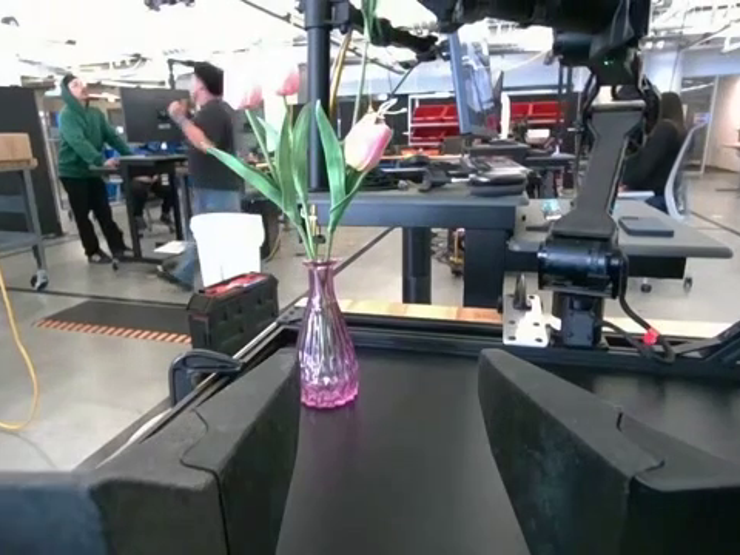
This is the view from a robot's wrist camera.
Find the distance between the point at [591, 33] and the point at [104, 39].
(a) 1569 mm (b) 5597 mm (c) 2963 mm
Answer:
(b) 5597 mm
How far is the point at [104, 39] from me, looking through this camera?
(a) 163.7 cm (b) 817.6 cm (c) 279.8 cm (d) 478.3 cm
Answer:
(d) 478.3 cm
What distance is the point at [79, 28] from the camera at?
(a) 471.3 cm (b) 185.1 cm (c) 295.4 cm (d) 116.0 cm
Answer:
(a) 471.3 cm
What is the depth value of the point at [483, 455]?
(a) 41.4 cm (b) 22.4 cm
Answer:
(a) 41.4 cm
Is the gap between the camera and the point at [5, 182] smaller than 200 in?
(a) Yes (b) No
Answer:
(a) Yes
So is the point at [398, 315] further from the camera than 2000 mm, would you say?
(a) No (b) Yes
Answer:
(a) No
